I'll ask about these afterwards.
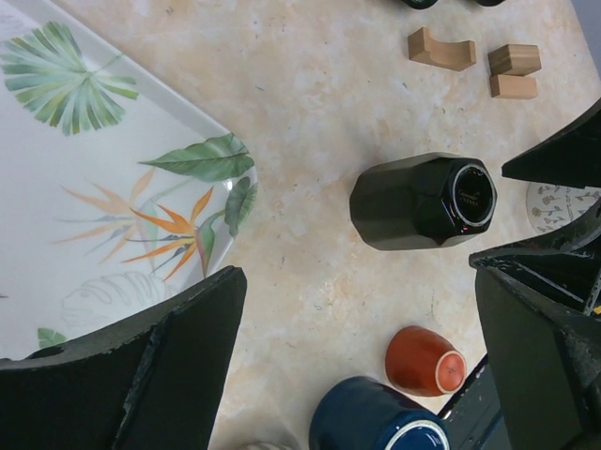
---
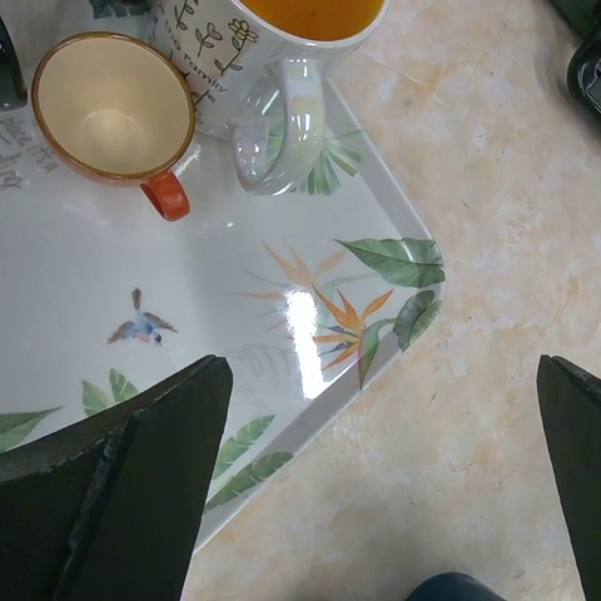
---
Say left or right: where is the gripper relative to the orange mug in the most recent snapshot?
Right

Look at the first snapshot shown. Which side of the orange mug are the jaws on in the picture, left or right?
Left

